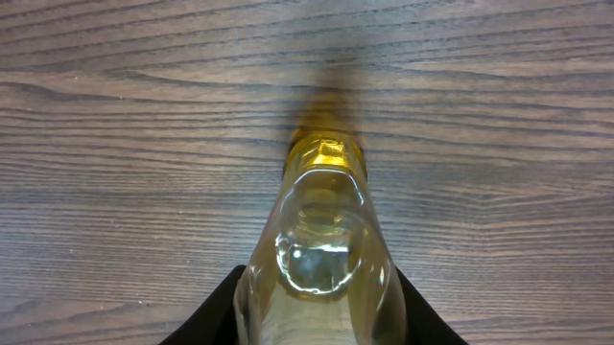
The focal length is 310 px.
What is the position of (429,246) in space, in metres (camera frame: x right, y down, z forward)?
(0.075, 0.046, 0.193)

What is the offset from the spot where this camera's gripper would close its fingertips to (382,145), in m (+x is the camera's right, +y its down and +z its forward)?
(0.042, -0.049, 0.078)

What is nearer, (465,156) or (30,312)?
(465,156)

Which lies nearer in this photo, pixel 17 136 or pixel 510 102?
pixel 510 102

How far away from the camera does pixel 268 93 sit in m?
0.168

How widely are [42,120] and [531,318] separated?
334 mm

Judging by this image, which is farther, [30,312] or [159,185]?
[30,312]

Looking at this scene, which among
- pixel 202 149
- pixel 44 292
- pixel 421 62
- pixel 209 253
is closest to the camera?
pixel 421 62

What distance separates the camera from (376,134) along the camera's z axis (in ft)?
0.563

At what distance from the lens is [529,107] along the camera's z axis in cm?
16.1

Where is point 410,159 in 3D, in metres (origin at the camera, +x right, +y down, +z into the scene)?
(0.057, -0.008, 0.175)

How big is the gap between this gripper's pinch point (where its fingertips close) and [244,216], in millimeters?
108

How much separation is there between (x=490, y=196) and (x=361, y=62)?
107mm

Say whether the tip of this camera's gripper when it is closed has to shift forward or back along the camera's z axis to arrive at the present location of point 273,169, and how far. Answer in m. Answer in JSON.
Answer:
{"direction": "forward", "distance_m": 0.088}

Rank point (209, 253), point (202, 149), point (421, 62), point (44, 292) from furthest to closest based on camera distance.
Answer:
point (44, 292) → point (209, 253) → point (202, 149) → point (421, 62)

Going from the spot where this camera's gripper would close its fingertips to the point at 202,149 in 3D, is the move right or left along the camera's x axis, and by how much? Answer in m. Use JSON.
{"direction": "left", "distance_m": 0.060}

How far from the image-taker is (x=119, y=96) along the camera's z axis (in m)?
0.175

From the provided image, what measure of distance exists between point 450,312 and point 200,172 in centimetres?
18.9

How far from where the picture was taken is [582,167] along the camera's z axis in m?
0.169

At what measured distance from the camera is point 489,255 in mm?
192

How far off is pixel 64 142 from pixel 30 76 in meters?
0.039

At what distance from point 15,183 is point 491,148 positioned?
292 mm

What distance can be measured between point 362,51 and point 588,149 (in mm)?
133

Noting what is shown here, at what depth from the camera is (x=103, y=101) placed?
0.176 m

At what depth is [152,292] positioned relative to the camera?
22.3cm

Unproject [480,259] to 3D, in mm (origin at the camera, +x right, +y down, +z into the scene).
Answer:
(108, 54, 194)

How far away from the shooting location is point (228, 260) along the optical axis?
0.682 feet
